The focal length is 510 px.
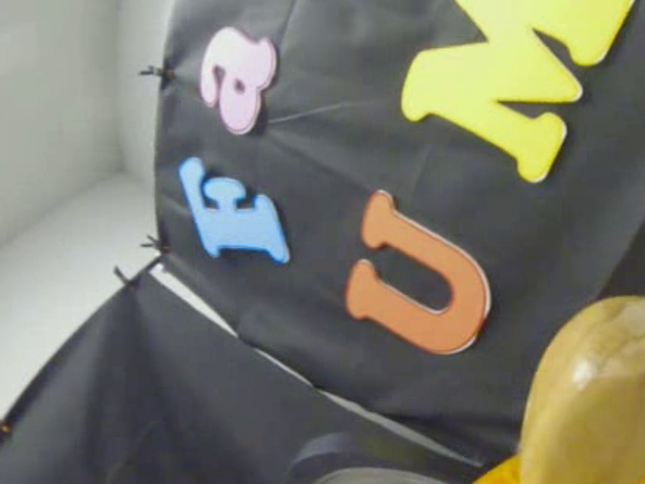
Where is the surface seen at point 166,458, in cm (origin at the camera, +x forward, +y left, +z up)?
(126.0, 51.7, -64.0)

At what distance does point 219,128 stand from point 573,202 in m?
0.835

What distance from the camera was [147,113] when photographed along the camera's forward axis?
146.0 cm

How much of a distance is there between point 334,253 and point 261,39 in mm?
529

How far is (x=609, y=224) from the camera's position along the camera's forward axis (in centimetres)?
65.0

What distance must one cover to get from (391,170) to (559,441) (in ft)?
2.743

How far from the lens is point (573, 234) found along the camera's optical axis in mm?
697

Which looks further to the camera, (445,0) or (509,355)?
(509,355)

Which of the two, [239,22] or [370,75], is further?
[239,22]

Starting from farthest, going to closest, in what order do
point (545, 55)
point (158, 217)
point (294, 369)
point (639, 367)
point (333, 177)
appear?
point (158, 217) → point (294, 369) → point (333, 177) → point (545, 55) → point (639, 367)

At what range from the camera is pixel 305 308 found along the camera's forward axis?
118.5 cm

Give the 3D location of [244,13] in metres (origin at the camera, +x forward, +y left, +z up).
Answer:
(1.006, 0.228, 0.541)

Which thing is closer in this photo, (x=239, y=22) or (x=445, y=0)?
(x=445, y=0)

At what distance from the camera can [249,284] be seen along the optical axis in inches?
51.02

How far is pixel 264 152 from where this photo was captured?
3.570ft

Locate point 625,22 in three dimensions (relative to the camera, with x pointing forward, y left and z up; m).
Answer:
(0.523, -0.367, 0.344)

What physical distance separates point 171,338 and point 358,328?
0.613 meters

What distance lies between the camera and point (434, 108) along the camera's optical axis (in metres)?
0.787

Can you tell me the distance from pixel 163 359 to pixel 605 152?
1290 millimetres

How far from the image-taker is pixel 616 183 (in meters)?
0.622

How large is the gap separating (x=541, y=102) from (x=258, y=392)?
3.240 feet

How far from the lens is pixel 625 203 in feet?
2.042

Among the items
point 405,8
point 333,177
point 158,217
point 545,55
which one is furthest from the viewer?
point 158,217
